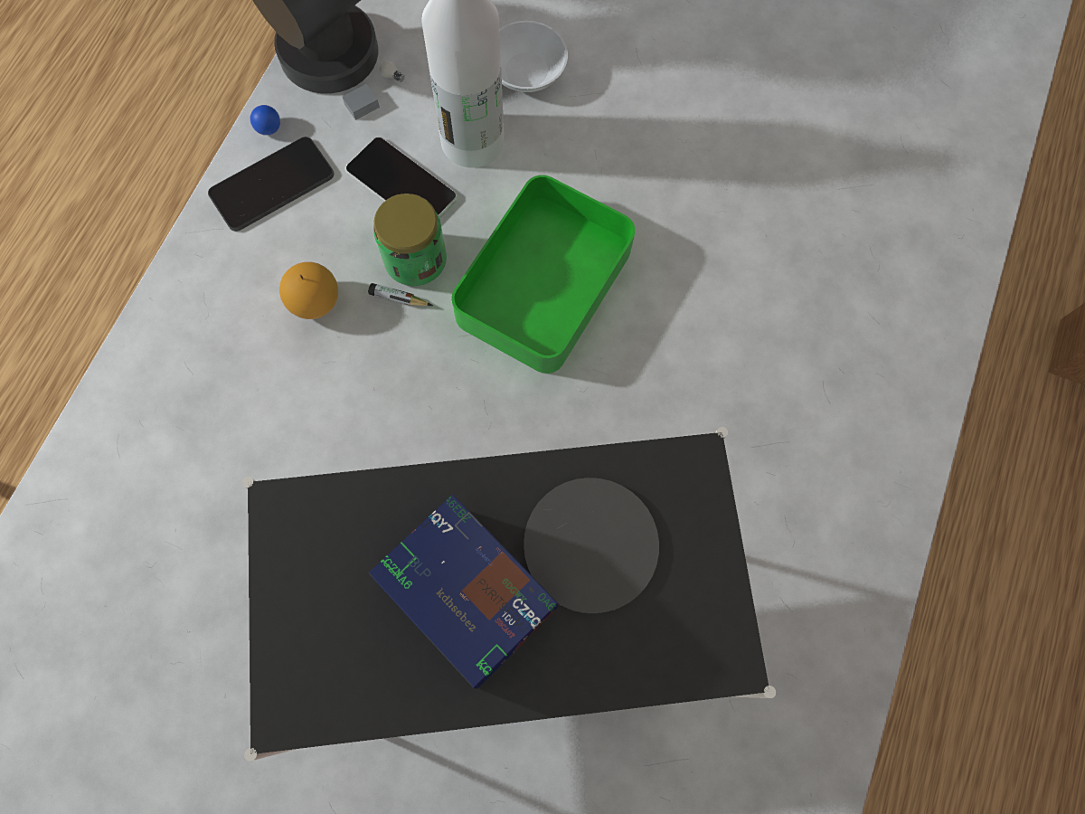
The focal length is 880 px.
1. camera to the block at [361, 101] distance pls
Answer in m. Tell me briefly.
The depth is 1.218 m.
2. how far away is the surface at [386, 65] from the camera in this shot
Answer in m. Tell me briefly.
The depth is 1.231 m.
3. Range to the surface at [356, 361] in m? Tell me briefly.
Around 1.119 m.
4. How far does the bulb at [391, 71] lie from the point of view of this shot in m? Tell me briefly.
Close to 1.234 m.
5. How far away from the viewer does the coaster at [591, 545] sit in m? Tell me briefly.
The depth is 0.613 m.
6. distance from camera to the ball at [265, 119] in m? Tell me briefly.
Depth: 1.186 m.
